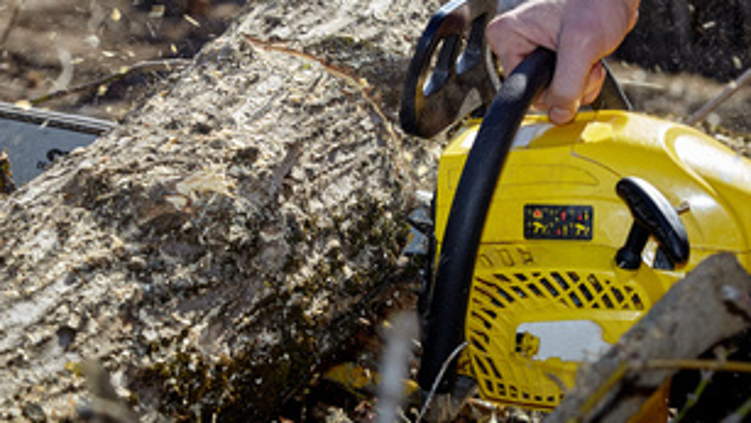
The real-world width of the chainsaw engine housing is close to 21.1 cm.
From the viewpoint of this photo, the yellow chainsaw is 58.7 cm away.
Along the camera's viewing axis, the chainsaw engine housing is 58.9 cm out.
